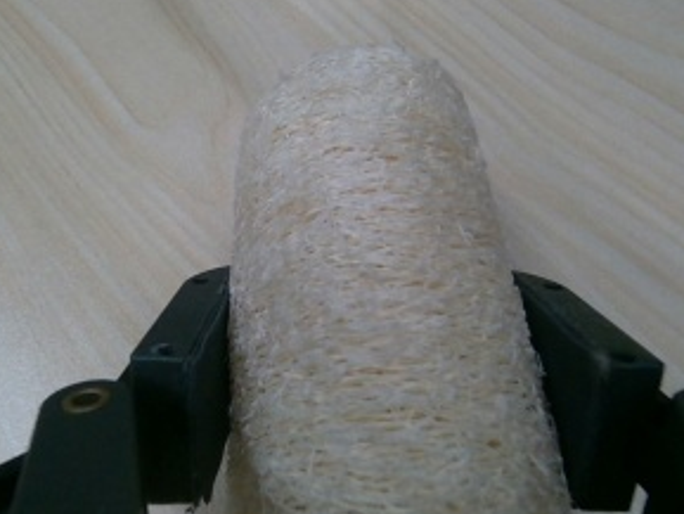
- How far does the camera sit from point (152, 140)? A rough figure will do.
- 5 inches
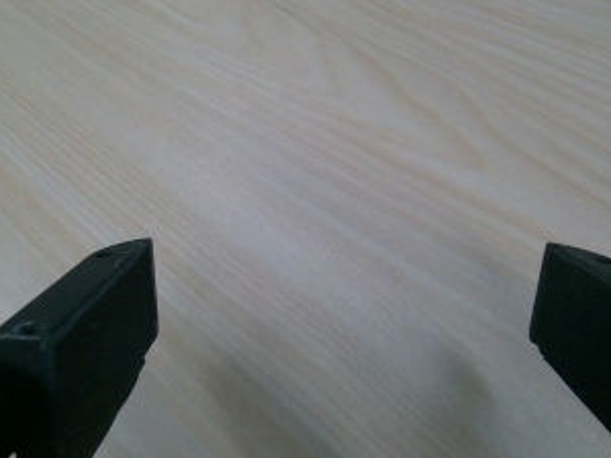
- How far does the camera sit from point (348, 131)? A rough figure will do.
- 6 inches
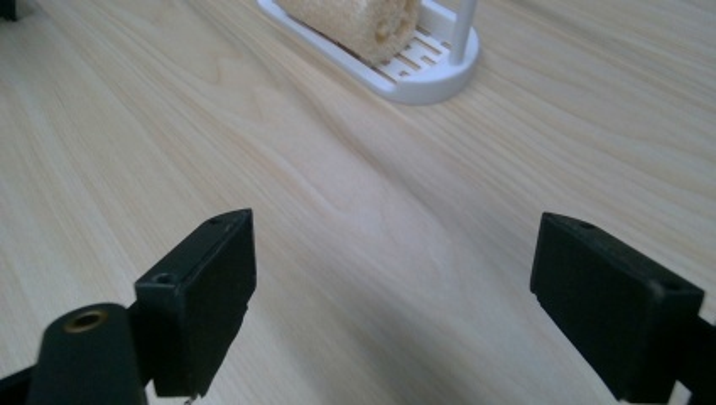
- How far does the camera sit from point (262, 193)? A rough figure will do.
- 7 inches
